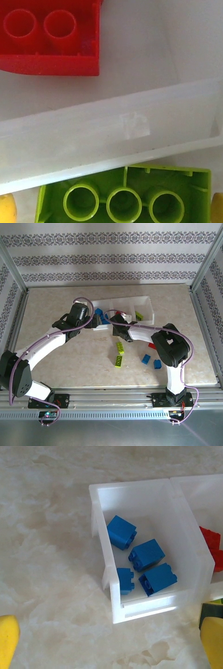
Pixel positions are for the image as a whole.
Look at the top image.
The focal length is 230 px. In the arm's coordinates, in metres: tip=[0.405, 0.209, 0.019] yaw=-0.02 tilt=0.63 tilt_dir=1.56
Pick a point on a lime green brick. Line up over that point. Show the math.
Lime green brick: at (124, 214)
Where the gripper would land: (114, 204)
Error right in the picture ≈ 0.004 m
Error up in the picture ≈ -0.002 m
Picture right, in the arm's axes = (cos(yaw), sin(yaw)) = (cos(-0.02), sin(-0.02)) = (1.000, -0.020)
Picture up, in the arm's axes = (-sin(yaw), cos(yaw)) = (0.020, 1.000)
Move = error right × picture right + error up × picture up = 0.004 × (1.000, -0.020) + (-0.002) × (0.020, 1.000) = (0.004, -0.002) m
New position = tip + move = (0.405, 0.209) + (0.004, -0.002) = (0.409, 0.207) m
Length of the move = √(0.004² + (-0.002)²) = 0.004 m
Already lined up (within 0.02 m)? 0.004 < 0.02, so yes
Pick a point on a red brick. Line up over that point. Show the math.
Red brick: at (38, 28)
Where the gripper would land: (114, 204)
Error right in the picture ≈ -0.030 m
Error up in the picture ≈ 0.070 m
Picture right, in the arm's axes = (cos(yaw), sin(yaw)) = (cos(-0.02), sin(-0.02)) = (1.000, -0.020)
Picture up, in the arm's axes = (-sin(yaw), cos(yaw)) = (0.020, 1.000)
Move = error right × picture right + error up × picture up = -0.030 × (1.000, -0.020) + 0.070 × (0.020, 1.000) = (-0.029, 0.071) m
New position = tip + move = (0.405, 0.209) + (-0.029, 0.071) = (0.376, 0.280) m
Length of the move = √((-0.029)² + 0.071²) = 0.077 m
Already lined up (within 0.02 m)? 0.077 ≥ 0.02, so no
